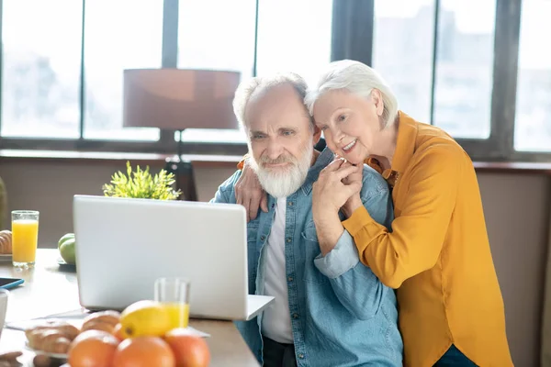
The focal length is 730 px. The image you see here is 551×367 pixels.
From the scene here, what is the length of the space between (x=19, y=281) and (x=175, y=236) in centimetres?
58

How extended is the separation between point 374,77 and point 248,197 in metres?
0.47

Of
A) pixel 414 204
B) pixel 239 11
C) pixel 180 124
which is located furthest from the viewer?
pixel 239 11

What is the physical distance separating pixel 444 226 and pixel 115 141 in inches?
97.1

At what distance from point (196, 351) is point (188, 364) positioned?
0.8 inches

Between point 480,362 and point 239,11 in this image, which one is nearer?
point 480,362

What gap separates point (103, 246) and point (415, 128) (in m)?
0.91

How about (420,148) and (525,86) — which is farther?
(525,86)

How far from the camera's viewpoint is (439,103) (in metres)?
3.90

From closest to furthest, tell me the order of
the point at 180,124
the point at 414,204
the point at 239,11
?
1. the point at 414,204
2. the point at 180,124
3. the point at 239,11

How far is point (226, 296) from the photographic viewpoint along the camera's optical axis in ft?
4.89

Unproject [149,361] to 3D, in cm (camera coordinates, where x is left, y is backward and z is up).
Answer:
(17, -98, -24)

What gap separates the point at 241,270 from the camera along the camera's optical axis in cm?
146

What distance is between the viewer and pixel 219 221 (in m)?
1.43

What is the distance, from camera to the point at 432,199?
177 centimetres

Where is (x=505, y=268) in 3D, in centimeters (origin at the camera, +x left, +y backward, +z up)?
(-116, -366, -43)

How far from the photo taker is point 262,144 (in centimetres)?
198

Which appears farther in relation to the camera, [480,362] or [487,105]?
[487,105]

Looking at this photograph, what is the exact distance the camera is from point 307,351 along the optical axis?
1.81 m

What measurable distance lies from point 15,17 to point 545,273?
3010mm

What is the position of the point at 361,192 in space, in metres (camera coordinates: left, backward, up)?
(-0.22, -1.88, -0.02)

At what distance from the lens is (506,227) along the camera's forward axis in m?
3.66

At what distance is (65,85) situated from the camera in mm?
3867
